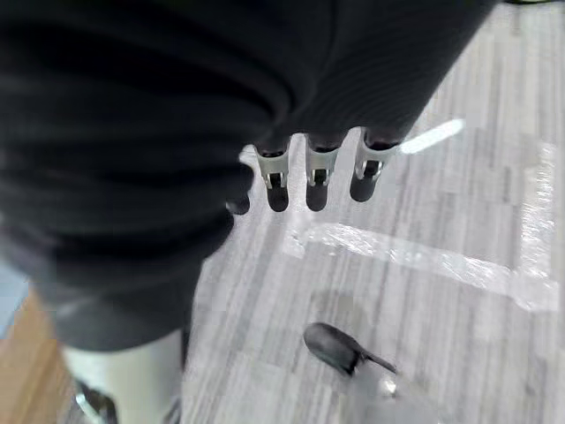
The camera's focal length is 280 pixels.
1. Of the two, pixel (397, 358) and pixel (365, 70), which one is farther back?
Pixel (397, 358).
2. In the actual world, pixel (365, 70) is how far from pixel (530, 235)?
669 millimeters.
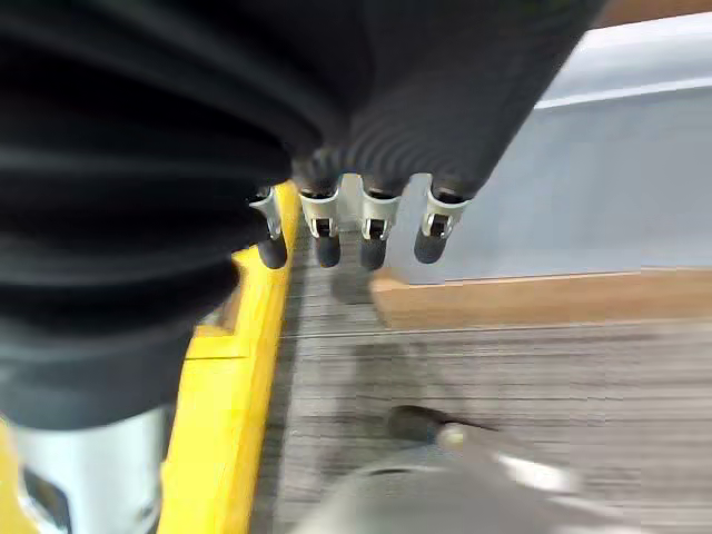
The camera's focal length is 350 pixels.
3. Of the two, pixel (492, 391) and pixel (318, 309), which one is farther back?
Pixel (318, 309).
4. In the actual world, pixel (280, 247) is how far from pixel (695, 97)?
222 millimeters.
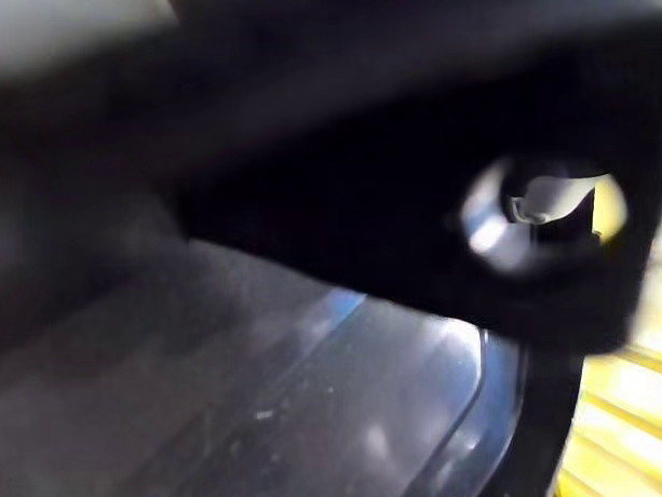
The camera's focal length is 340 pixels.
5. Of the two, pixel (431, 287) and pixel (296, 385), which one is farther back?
Pixel (296, 385).
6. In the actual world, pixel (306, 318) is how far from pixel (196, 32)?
74 millimeters.
